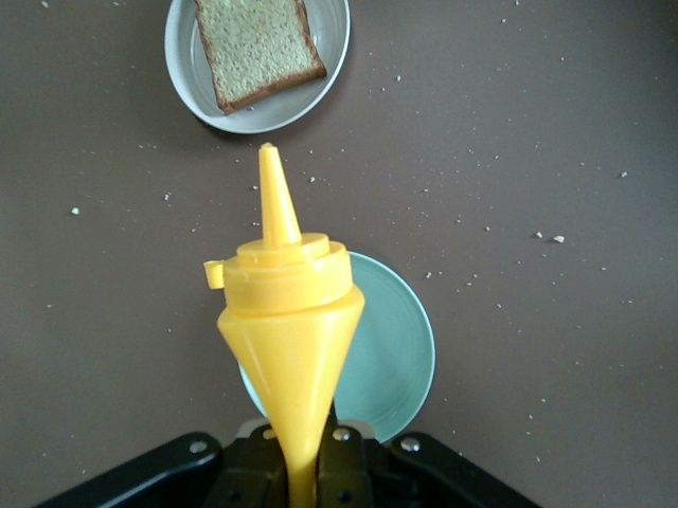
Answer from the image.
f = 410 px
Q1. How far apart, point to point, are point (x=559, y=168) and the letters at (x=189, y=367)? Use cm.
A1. not in frame

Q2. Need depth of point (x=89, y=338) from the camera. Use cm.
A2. 48.8

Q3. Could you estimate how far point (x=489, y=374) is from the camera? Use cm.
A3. 39.1

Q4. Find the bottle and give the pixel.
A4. (x=286, y=318)

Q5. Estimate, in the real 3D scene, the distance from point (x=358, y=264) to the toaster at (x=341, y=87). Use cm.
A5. toaster not found

